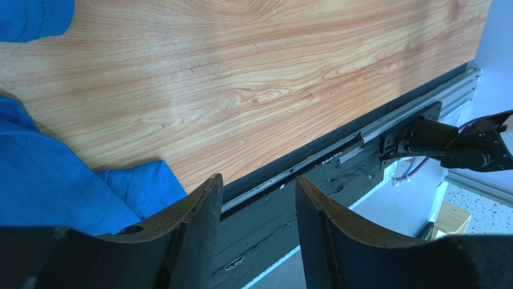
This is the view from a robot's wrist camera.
Is 8 centimetres more than the distance from the fingertips to the blue cloth at (56, 194)?
No.
